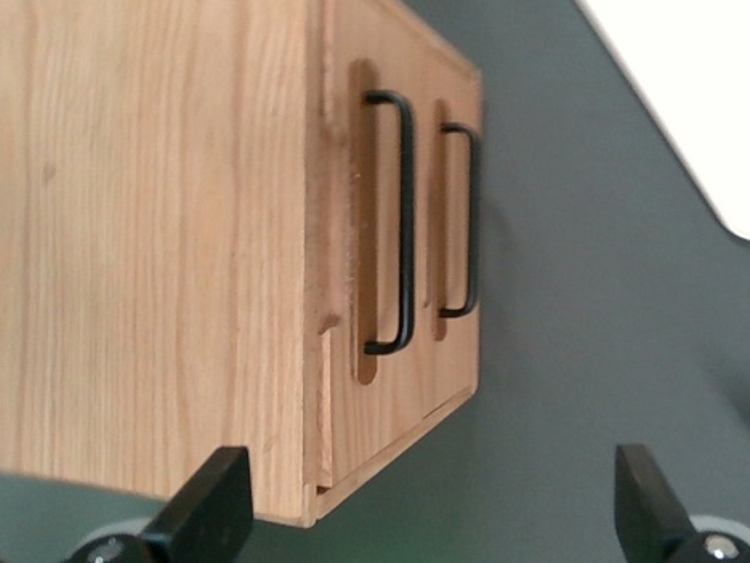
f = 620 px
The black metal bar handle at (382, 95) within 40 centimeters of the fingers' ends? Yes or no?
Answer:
Yes.
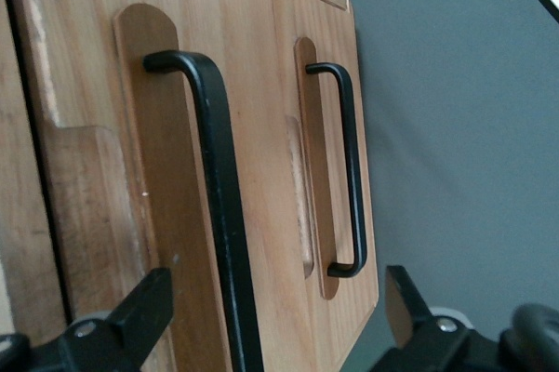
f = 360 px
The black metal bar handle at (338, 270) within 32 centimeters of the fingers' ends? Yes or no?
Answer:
Yes.
